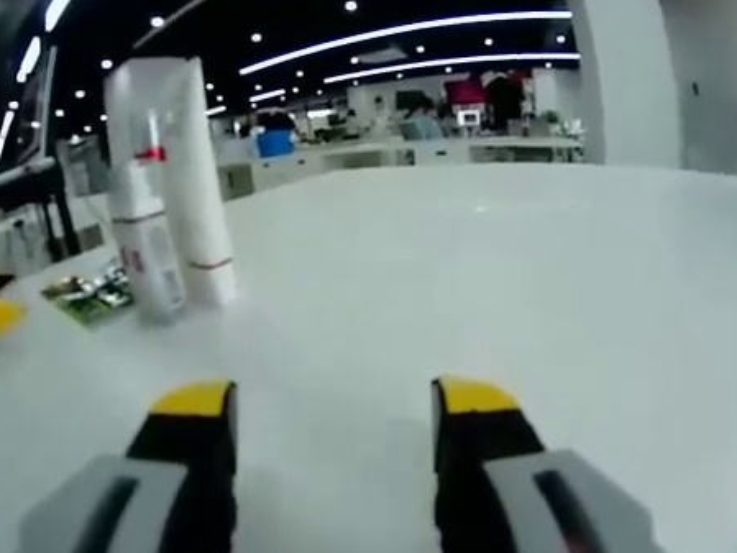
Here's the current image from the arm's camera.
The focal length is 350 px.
the depth at the point at <332, 263>?
[A] 69.7 cm [B] 34.2 cm
Answer: [B] 34.2 cm
What's the distance from my viewpoint to the point at <363, 265>?
[A] 33.1 cm [B] 52.3 cm [C] 82.8 cm
Answer: [A] 33.1 cm
Which is closer to the camera if you compare the point at <186, 86> and the point at <473, 61>?
[A] the point at <473, 61> [B] the point at <186, 86>
Answer: [B] the point at <186, 86>
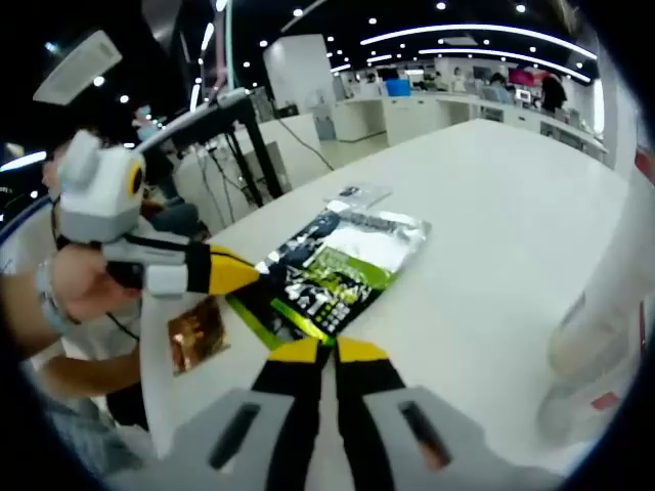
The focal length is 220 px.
the depth at the point at <323, 67>?
[A] 287.8 cm [B] 192.3 cm
Answer: [A] 287.8 cm
What's the distance from my viewpoint to the point at <472, 209>?
[A] 113.2 cm [B] 20.7 cm [C] 36.5 cm [D] 64.3 cm
Answer: [B] 20.7 cm
Which is closer to the camera if you compare the point at <490, 144> and the point at <401, 287>?
[A] the point at <401, 287> [B] the point at <490, 144>
Answer: [A] the point at <401, 287>
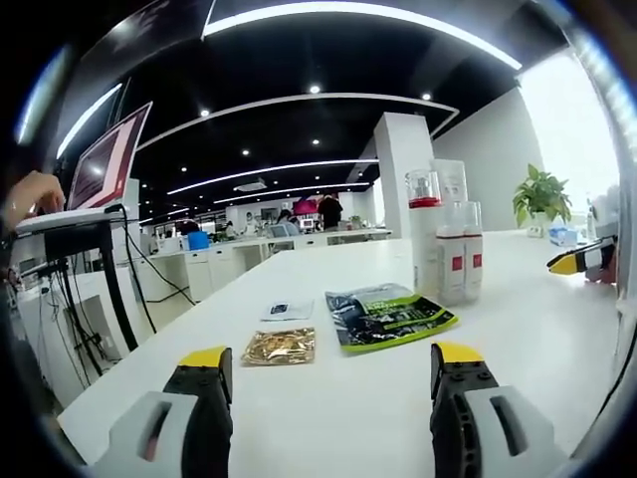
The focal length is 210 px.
the depth at the point at <475, 315>?
[A] 17.8 cm [B] 30.3 cm
Answer: [A] 17.8 cm
What's the distance from my viewpoint to the point at <469, 119>?
[A] 389.4 cm [B] 223.4 cm [C] 128.1 cm [D] 678.8 cm
Answer: [B] 223.4 cm
Which is closer to the camera if you compare the point at <359, 143> and the point at <276, 330>?
[A] the point at <359, 143> [B] the point at <276, 330>
Answer: [B] the point at <276, 330>
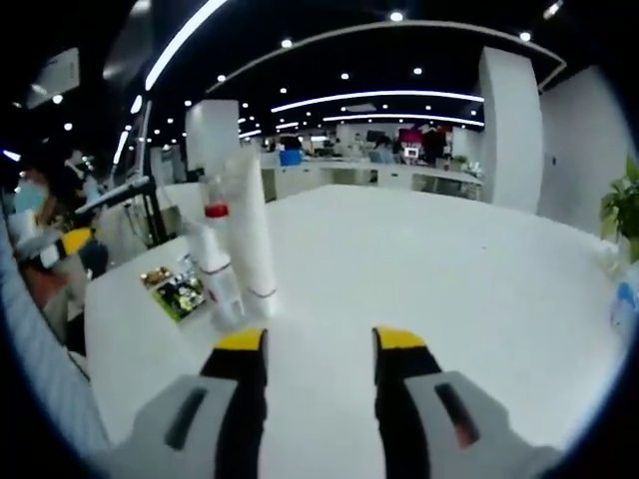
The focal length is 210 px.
the depth at the point at <211, 167>?
[A] 165.3 cm [B] 348.8 cm [C] 736.0 cm [D] 1552.8 cm
Answer: [B] 348.8 cm
What's the distance from my viewpoint to the point at <228, 123>?
[A] 72.5 cm [B] 122.5 cm [C] 206.8 cm [D] 349.2 cm
Answer: [D] 349.2 cm
Which is closer to the camera if you compare the point at <304, 133> and the point at <294, 203>?
[A] the point at <294, 203> [B] the point at <304, 133>
Answer: [A] the point at <294, 203>
